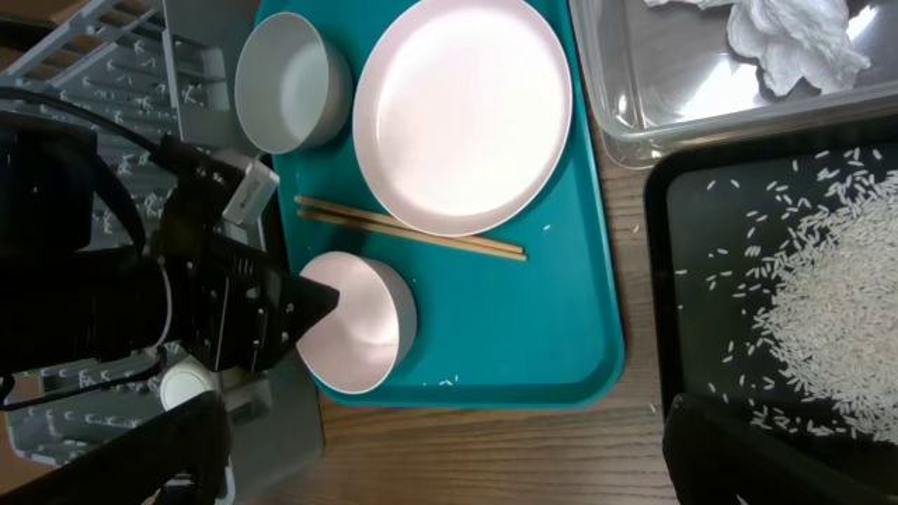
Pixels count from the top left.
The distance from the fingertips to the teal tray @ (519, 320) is 26.3 cm.
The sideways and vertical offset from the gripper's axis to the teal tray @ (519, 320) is 5.6 cm right and 12.4 cm down.
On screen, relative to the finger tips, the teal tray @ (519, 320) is higher.
